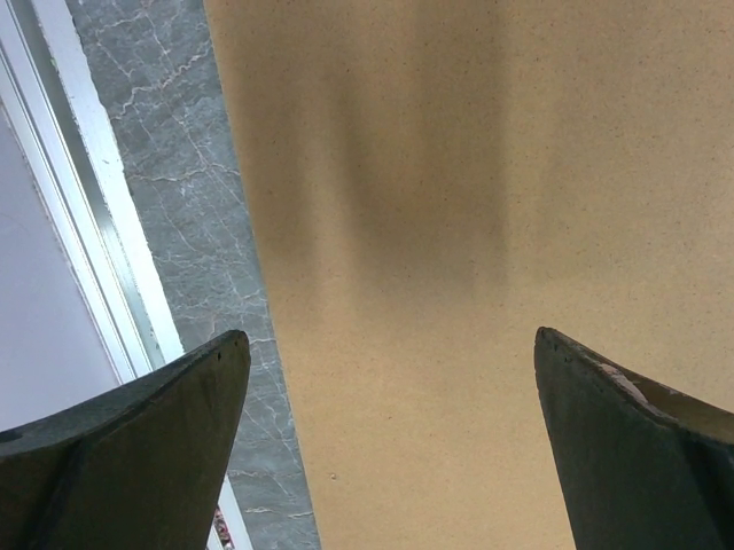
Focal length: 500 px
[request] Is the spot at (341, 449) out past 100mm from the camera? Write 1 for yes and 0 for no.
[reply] 1
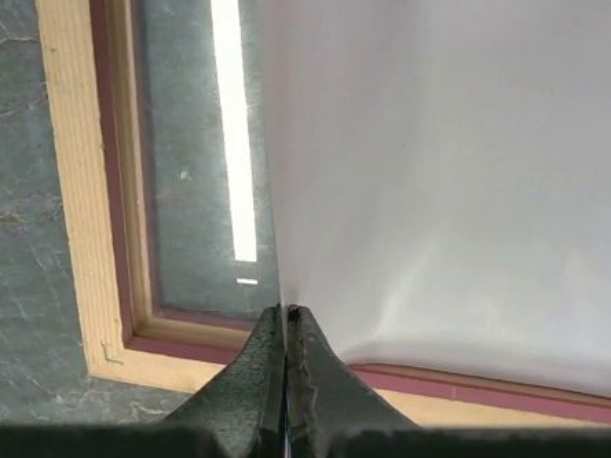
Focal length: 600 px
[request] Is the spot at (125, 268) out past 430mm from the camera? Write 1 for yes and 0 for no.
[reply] 0
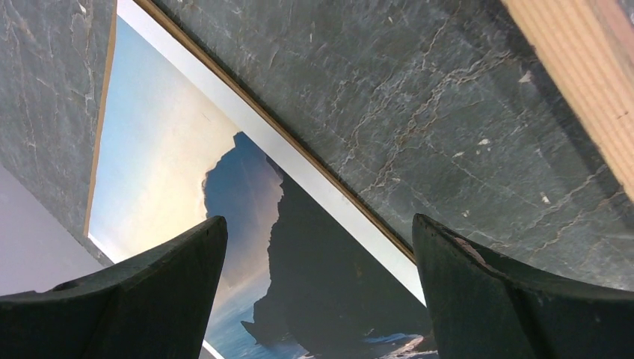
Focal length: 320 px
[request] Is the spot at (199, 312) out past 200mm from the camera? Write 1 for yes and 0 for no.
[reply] 0
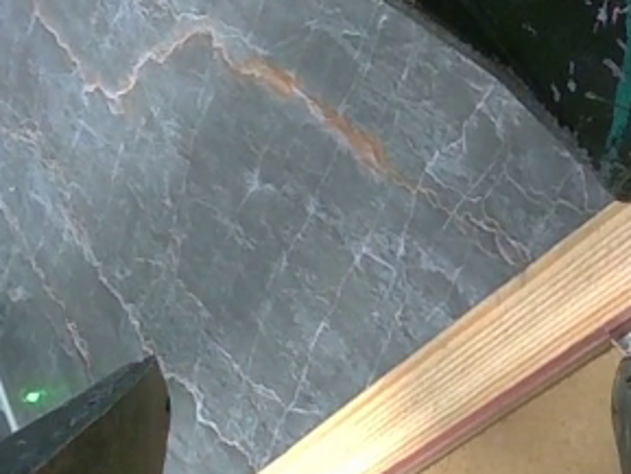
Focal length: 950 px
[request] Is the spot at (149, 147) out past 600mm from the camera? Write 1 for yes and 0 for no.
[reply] 0
